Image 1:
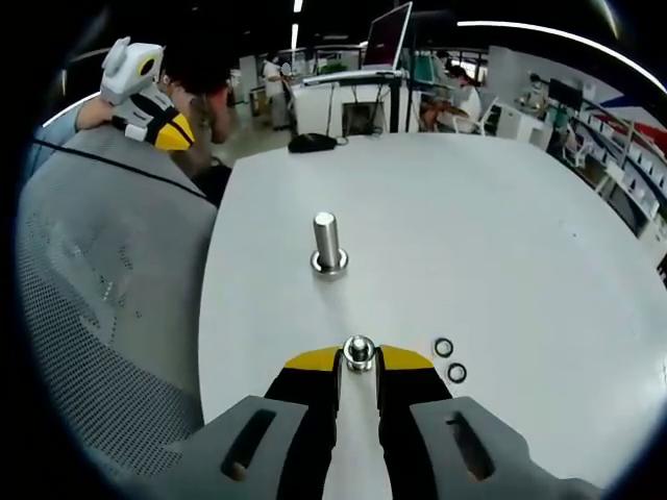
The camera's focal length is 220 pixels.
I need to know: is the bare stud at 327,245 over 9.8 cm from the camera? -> Yes.
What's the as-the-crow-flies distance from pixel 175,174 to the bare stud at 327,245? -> 27.7 cm.
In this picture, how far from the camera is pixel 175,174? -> 25.0 cm.
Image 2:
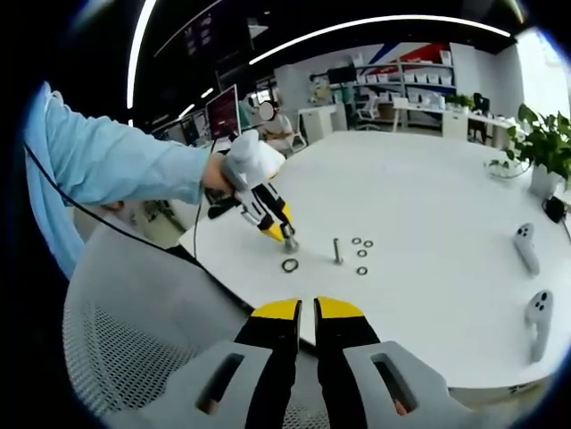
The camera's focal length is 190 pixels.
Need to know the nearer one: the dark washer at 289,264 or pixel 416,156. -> The dark washer at 289,264.
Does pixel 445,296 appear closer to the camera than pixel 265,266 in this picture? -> Yes.
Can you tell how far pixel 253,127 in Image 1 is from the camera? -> 332.9 cm.
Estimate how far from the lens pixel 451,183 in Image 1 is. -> 35.3 cm.
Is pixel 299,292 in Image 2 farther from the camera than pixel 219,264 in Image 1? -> Yes.
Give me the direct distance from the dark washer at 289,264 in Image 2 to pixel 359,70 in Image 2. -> 578.7 cm.
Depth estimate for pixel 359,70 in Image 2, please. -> 398.8 cm.
